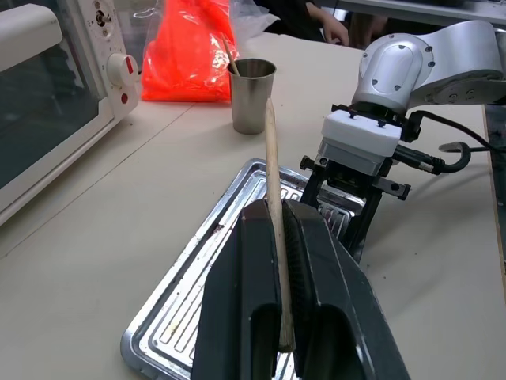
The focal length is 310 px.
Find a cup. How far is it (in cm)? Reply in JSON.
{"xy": [251, 95], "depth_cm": 40.0}
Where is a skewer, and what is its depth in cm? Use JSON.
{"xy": [273, 191], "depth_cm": 9.8}
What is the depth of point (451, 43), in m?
0.26
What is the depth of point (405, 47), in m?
0.26
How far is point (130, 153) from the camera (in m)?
0.40
